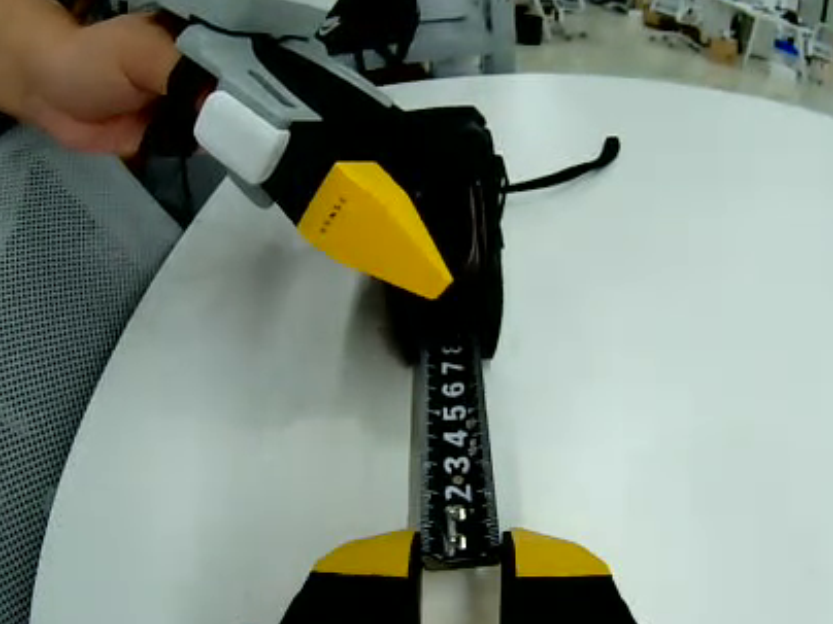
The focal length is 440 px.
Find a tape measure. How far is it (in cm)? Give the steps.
Pixel: (454, 468)
Endpoints: (417, 456), (489, 448)
Size in pixels = √((489 - 417)² + (456 - 448)²) = 72 px
True size ≈ 2.2 cm
Depth = focal length × true size / size in pixels = 440 × 2.2 / 72 = 13.4 cm
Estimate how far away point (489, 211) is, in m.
0.149
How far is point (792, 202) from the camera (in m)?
0.257
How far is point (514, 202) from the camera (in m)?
0.258
